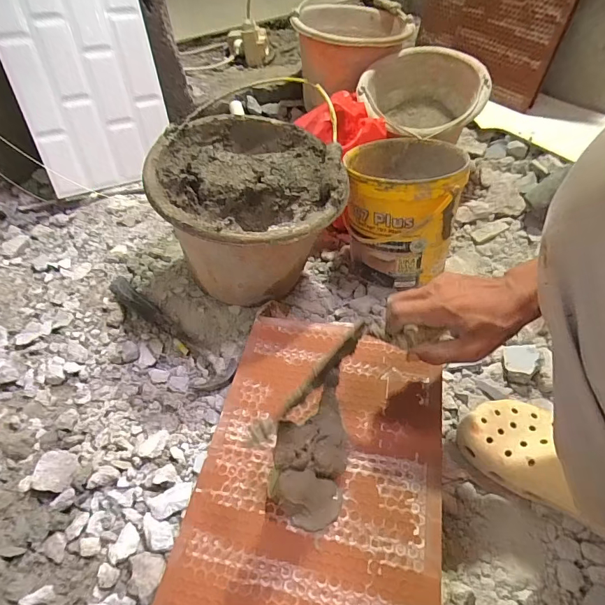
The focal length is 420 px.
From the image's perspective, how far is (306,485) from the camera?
434 mm

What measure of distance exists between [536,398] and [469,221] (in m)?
0.36

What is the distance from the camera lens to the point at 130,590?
1.432ft

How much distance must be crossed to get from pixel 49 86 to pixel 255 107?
46.7cm

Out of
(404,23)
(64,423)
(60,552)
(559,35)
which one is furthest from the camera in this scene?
(404,23)

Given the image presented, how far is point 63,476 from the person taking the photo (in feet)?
1.69

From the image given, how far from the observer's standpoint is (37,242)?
2.690 feet

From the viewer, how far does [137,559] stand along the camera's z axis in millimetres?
446

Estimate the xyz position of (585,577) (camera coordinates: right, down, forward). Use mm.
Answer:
(290, 282, 430)

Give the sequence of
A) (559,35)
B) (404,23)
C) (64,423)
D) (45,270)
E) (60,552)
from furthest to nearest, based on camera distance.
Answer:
1. (404,23)
2. (559,35)
3. (45,270)
4. (64,423)
5. (60,552)

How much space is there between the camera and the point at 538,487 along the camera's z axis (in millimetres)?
467

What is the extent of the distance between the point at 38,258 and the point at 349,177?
23.82 inches

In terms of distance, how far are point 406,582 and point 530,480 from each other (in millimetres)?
197

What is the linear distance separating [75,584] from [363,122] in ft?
2.50

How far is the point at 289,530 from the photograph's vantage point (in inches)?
16.15

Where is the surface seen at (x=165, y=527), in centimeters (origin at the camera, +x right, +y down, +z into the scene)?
(-15.1, 24.8, 46.2)

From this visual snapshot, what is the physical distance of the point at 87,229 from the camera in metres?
0.82

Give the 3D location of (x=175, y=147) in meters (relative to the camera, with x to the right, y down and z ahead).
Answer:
(-0.182, -0.223, 0.602)

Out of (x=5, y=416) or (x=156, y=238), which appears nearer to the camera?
(x=5, y=416)

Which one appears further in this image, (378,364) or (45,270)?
(45,270)

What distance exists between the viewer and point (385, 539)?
1.306 feet

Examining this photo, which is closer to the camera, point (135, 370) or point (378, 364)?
point (378, 364)

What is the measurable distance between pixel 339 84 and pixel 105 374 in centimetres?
86.5
